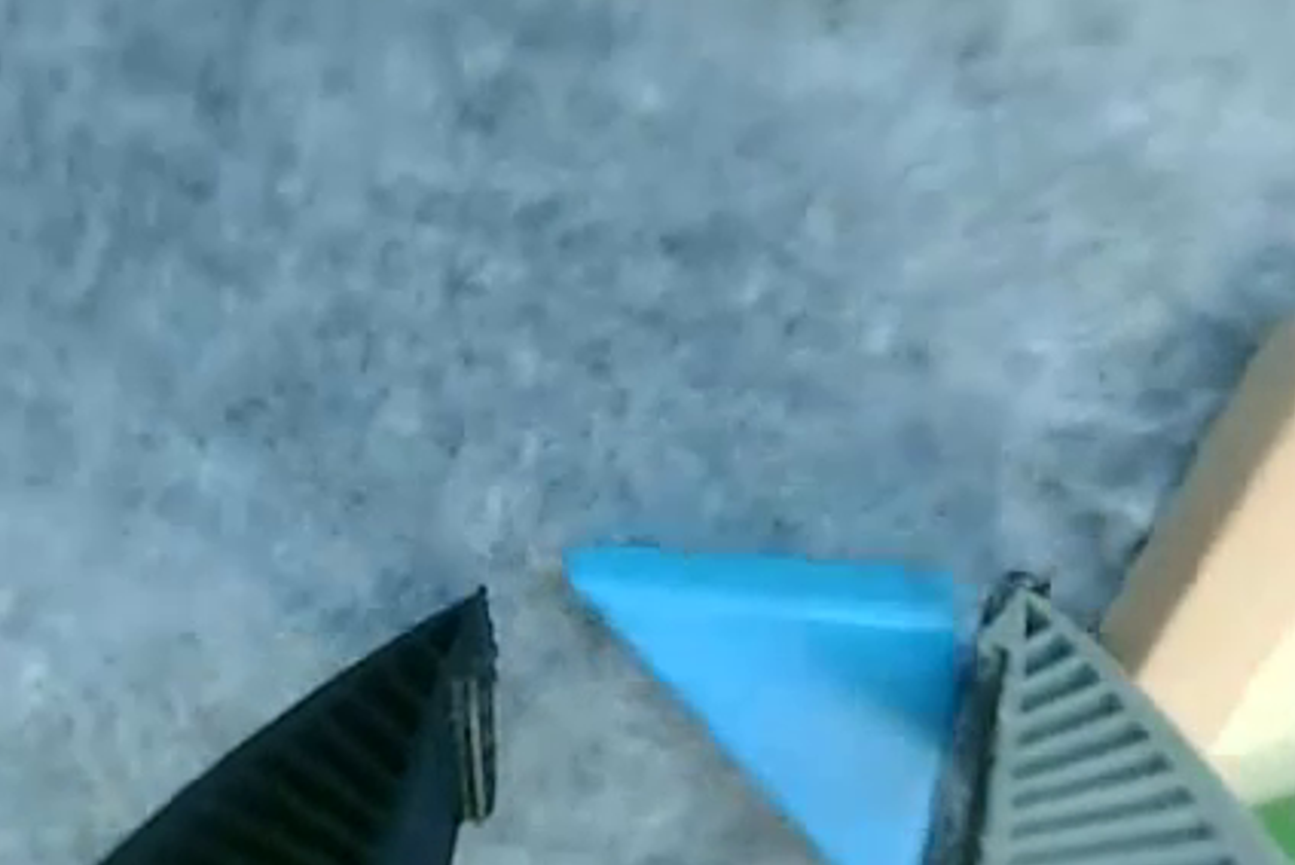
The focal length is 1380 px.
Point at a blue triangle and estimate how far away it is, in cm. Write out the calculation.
Pixel: (817, 667)
Endpoints: (726, 751), (917, 571)
Size in the image = √((917 - 726)² + (751 - 571)²) = 262 px
Real size ≈ 2.2 cm
Depth = focal length × real size / size in the image = 1380 × 2.2 / 262 = 11.6 cm
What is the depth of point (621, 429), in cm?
11.5
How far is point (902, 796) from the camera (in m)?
0.118
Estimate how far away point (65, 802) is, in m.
0.130
